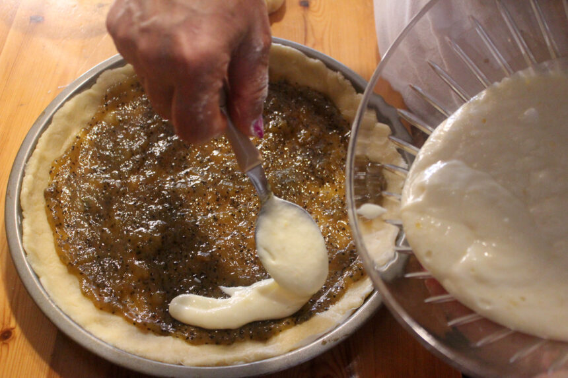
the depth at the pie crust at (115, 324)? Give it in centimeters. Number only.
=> 46.2
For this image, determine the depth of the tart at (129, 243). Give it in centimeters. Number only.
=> 48.8
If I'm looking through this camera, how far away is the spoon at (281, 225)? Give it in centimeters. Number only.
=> 46.4
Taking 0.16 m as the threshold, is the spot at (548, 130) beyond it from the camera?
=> Yep
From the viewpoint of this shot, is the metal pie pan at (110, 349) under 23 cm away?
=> Nope
